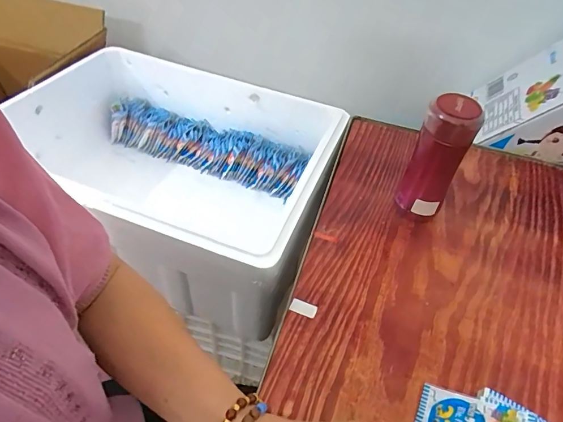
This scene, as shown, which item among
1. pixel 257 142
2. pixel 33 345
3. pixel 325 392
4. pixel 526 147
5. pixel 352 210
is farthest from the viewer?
pixel 257 142

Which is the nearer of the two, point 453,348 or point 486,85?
point 453,348

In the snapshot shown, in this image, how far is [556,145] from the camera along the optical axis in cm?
70.1

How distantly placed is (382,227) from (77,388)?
1.456ft

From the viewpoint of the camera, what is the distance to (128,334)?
0.332 m

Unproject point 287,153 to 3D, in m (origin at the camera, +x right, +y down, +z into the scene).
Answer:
(0.013, -0.123, 0.839)

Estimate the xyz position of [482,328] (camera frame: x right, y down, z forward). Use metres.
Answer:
(0.250, 0.147, 0.478)

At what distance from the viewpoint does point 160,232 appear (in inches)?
21.07

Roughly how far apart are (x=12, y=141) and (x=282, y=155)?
2.054 ft

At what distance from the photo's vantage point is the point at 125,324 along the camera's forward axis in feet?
1.098

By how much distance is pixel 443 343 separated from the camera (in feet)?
1.499

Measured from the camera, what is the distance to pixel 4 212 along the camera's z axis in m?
0.227

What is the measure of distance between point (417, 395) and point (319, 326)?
0.420 ft

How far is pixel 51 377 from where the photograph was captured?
225 mm

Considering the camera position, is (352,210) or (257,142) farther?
(257,142)

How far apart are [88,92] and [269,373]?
0.776 m

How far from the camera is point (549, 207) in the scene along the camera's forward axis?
0.628 metres

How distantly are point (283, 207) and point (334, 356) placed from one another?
1.529 ft

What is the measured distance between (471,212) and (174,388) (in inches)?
20.03

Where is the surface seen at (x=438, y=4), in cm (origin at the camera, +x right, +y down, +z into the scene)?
(26.5, -34.8, 64.9)

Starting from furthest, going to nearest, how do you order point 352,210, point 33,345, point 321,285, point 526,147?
point 526,147 → point 352,210 → point 321,285 → point 33,345

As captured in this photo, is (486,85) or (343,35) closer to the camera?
(486,85)

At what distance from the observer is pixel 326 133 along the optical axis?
0.783 metres
